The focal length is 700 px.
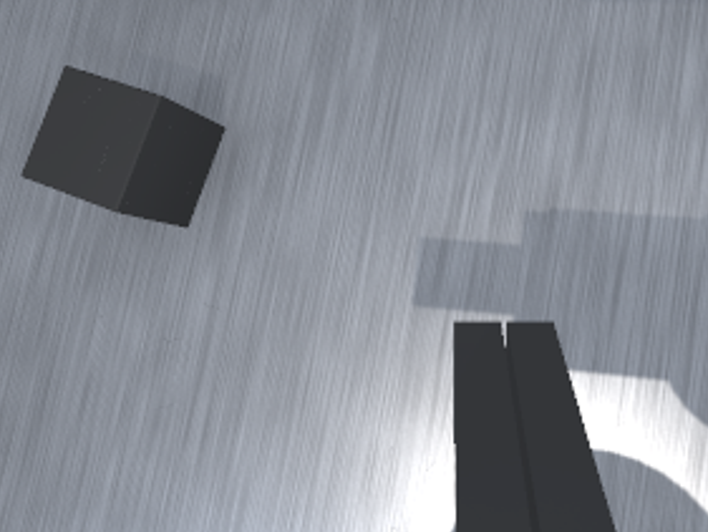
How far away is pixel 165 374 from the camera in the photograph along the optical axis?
23.8 centimetres

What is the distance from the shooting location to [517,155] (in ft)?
0.664

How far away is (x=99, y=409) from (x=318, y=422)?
0.076 m

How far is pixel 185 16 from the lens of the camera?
9.76 inches

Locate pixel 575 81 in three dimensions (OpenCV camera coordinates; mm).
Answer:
(66, -55, 198)

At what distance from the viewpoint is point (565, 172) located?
0.646ft

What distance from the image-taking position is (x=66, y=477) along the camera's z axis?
0.248 meters

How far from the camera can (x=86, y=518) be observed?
0.244 metres

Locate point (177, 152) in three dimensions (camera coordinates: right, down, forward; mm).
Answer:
(-53, -35, 221)

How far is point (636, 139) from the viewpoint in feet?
0.624

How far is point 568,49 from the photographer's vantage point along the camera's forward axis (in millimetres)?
199

